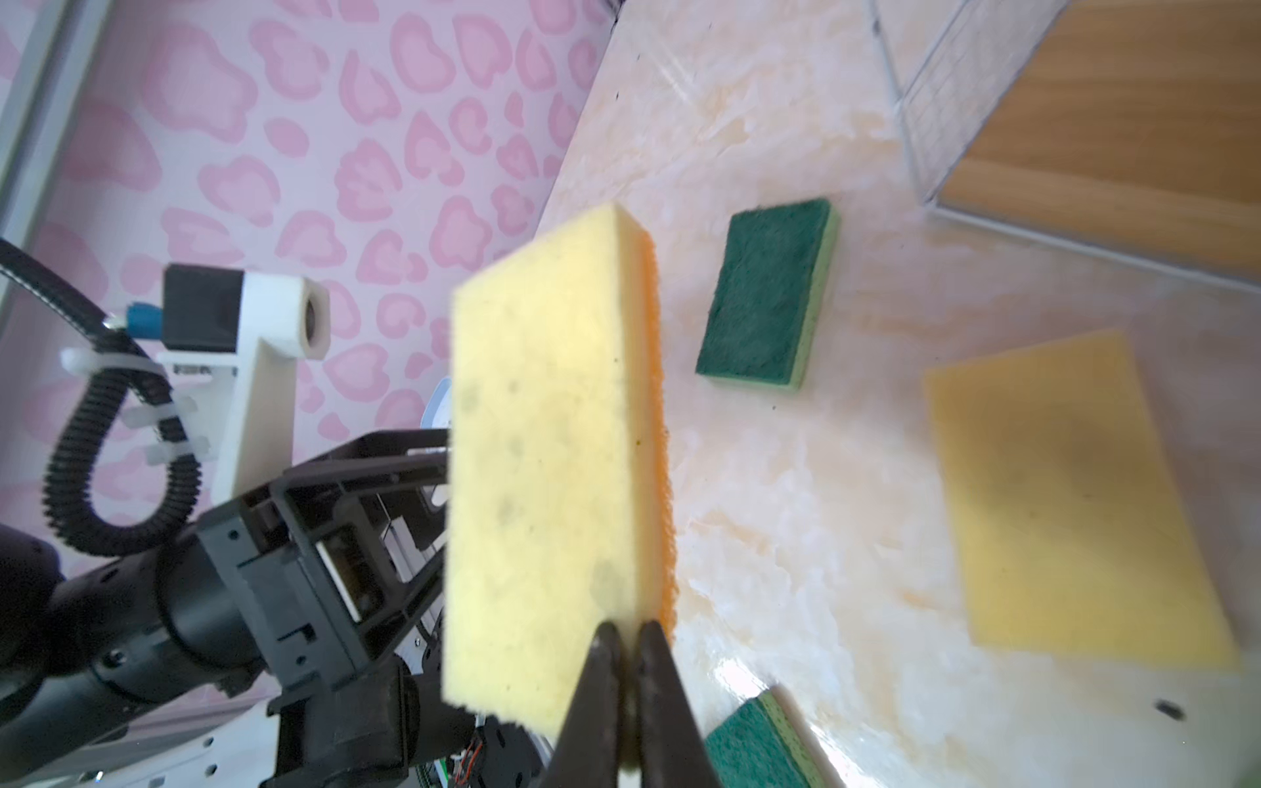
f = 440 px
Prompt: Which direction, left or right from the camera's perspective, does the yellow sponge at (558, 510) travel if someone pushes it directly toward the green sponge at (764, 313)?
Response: right

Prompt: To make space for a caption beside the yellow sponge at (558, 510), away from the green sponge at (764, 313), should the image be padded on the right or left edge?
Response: left

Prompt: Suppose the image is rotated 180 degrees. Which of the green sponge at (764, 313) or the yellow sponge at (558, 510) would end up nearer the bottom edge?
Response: the green sponge

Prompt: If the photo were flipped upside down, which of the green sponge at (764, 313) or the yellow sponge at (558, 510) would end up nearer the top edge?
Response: the yellow sponge

